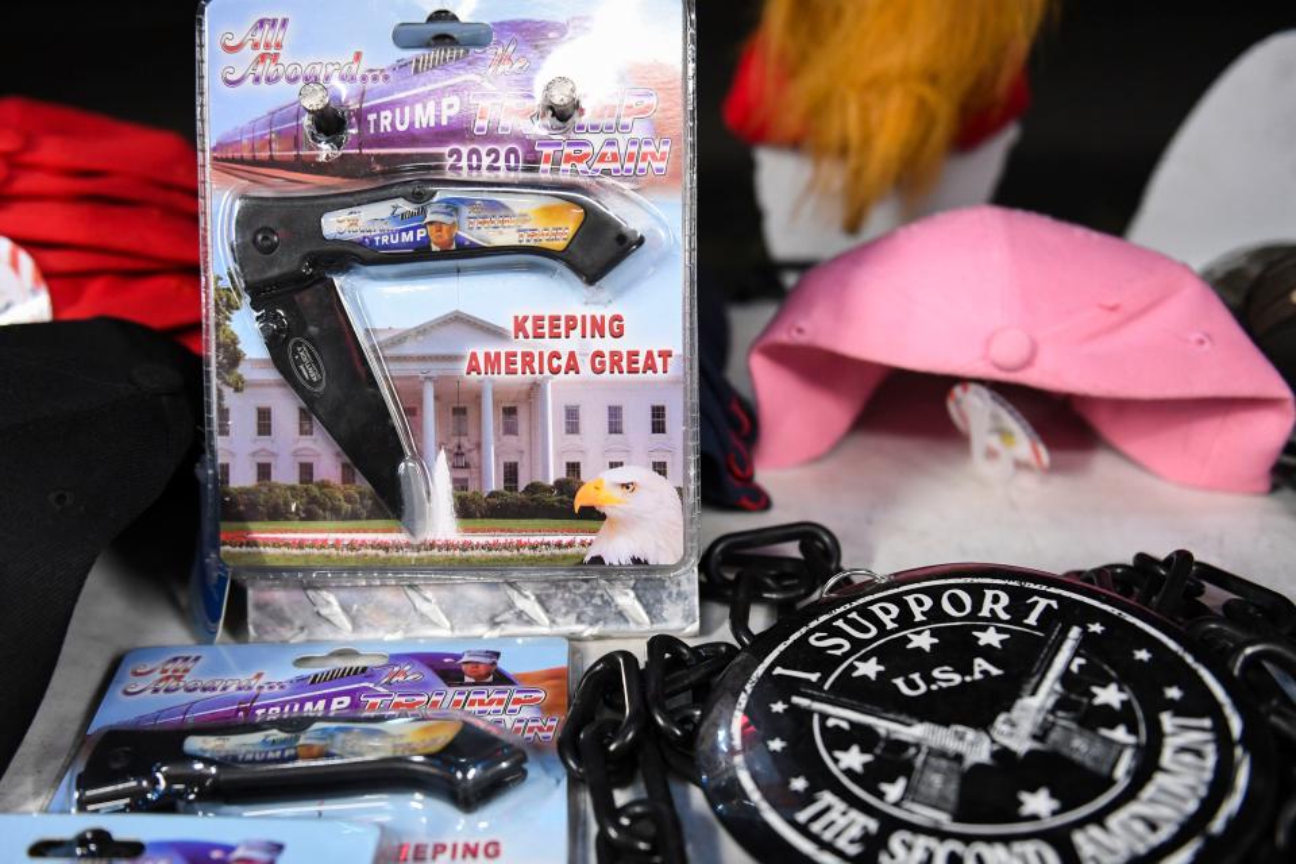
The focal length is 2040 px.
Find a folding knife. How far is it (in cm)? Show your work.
Location: (294, 763)
Edges: (80, 775), (525, 755)
Size in pixels = sqrt((525 - 80)**2 + (775 - 755)**2) = 445 px
Physical size ~ 11.5 cm
Distance from the camera = focal length * physical size / size in pixels = 2040 * 11.5 / 445 = 52.7 cm
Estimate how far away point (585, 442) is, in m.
0.58
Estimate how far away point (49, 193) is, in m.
0.65
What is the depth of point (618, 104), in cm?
57.5
